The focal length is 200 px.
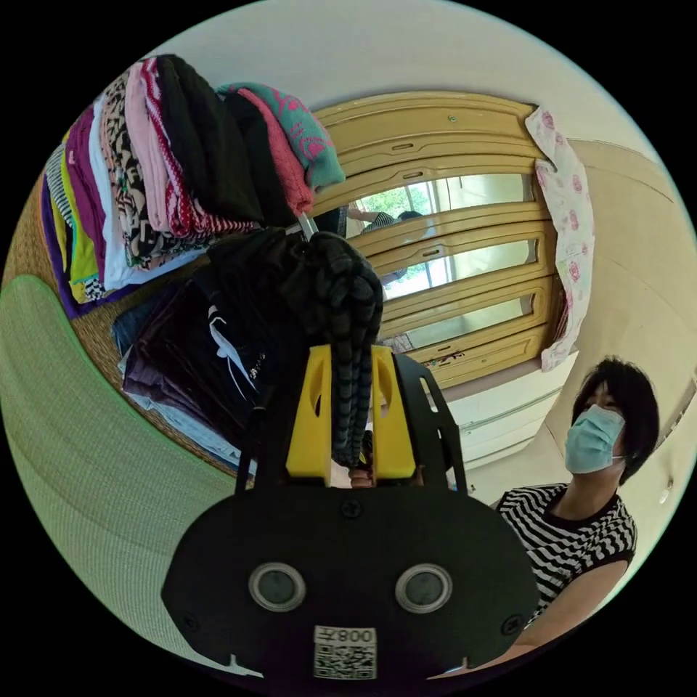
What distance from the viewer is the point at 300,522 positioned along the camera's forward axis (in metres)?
0.043
